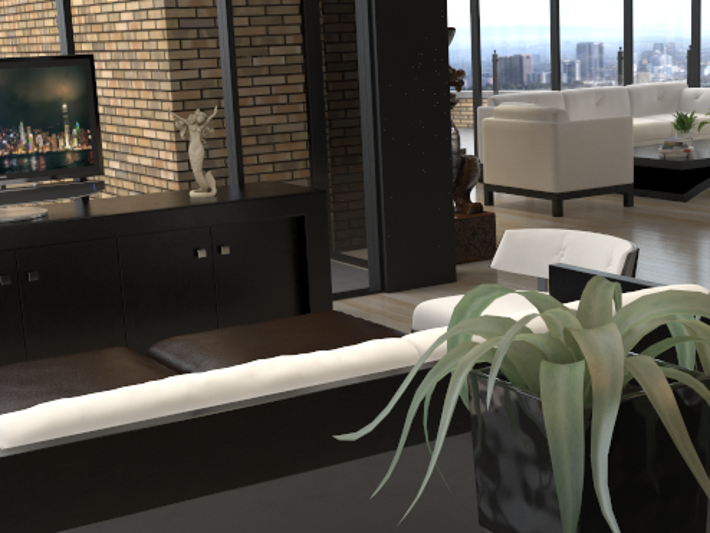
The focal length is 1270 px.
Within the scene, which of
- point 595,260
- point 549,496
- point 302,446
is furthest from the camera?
point 595,260

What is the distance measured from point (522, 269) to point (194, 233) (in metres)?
1.69

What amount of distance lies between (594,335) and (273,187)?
18.3 feet

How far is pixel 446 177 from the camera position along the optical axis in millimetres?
7497

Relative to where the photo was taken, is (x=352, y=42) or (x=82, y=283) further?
(x=352, y=42)

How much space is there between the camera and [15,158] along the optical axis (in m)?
5.85

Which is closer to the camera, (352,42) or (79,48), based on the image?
(79,48)

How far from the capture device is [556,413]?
90 cm

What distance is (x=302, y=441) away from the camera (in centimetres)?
274

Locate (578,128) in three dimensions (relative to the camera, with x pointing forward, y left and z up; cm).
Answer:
(997, -177, 109)

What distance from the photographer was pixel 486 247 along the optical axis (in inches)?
326

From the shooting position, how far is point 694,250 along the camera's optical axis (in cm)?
828

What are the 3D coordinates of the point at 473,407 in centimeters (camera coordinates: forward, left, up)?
(108, -10, -12)

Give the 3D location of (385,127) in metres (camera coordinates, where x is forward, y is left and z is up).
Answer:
(7.25, -0.18, 0.79)

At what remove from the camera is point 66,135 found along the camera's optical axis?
19.5 feet

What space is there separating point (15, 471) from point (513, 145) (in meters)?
8.27

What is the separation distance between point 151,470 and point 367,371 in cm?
55

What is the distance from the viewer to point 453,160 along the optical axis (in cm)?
820

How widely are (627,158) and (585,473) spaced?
9.58 metres

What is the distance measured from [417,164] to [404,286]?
0.72 meters

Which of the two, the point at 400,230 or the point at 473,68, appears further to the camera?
the point at 473,68

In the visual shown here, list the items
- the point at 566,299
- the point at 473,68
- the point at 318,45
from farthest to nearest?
1. the point at 473,68
2. the point at 318,45
3. the point at 566,299

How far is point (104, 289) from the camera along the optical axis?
5.92m
